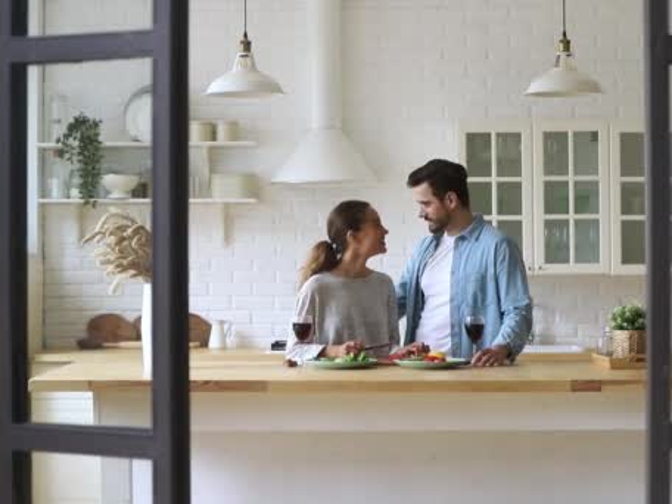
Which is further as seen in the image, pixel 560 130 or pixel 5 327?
pixel 560 130

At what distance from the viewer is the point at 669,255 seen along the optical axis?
7.85 ft

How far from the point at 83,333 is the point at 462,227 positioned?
200 cm

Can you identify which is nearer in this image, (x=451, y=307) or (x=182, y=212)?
(x=182, y=212)

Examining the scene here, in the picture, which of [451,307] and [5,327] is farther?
[451,307]

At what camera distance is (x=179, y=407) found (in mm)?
2396

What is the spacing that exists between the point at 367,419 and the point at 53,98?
199 centimetres

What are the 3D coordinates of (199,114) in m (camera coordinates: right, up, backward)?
(-0.81, 0.82, -7.37)

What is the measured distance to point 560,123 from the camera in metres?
7.03

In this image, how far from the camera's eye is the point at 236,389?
422cm

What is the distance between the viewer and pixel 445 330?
4.85 meters

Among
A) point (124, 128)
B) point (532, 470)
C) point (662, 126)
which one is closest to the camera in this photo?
point (662, 126)

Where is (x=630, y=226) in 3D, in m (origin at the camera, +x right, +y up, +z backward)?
(1.66, 0.15, -7.02)

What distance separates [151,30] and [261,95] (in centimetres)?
336

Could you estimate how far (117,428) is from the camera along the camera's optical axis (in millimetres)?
2467

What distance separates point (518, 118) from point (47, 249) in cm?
450

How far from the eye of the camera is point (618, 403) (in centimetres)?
432

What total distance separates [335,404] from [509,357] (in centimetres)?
74

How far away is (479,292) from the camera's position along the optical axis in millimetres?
4767

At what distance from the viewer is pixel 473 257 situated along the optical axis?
15.7 feet

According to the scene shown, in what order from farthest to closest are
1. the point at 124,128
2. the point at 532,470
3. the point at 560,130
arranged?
the point at 560,130 → the point at 532,470 → the point at 124,128

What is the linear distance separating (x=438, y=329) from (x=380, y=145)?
2.67 m

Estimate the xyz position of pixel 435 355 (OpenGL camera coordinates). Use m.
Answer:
(0.36, -0.38, -4.48)
